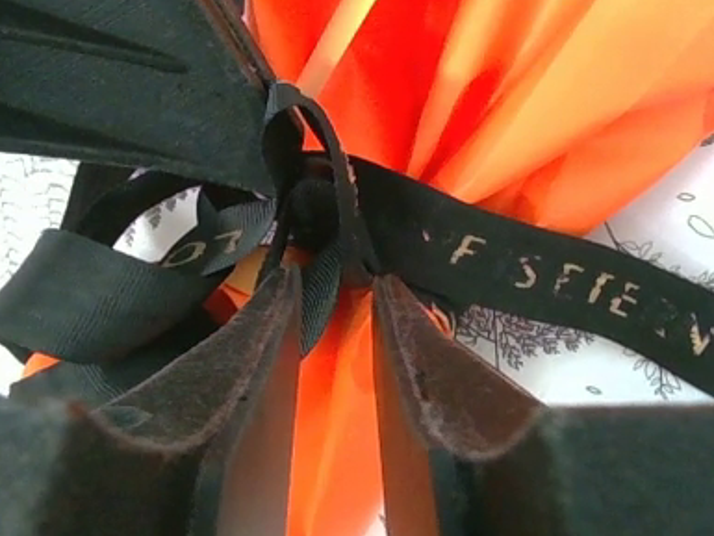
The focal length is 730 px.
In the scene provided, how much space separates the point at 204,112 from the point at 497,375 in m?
0.09

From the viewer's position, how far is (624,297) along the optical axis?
187mm

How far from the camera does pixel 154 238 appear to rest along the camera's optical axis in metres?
0.26

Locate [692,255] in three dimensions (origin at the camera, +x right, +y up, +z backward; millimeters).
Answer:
(91, 4, -200)

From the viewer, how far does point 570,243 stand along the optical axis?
180 mm

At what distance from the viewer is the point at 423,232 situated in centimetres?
17.4

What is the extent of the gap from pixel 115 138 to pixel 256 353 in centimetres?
7.1

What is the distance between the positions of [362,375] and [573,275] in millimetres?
59

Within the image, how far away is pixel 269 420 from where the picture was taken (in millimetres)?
102

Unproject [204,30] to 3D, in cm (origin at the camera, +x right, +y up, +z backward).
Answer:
(-2.9, 4.6, -13.7)

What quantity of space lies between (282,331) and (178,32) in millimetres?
63

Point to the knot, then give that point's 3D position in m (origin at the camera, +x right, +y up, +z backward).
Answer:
(303, 208), at (-0.012, 0.014, -0.166)

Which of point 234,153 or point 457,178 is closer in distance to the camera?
point 234,153

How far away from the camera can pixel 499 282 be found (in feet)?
0.60

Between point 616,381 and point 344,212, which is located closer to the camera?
point 344,212

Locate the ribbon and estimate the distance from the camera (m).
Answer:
(579,301), 0.187 m

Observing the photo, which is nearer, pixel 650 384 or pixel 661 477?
pixel 661 477

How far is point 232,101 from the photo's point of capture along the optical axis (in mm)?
146

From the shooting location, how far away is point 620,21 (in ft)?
0.51
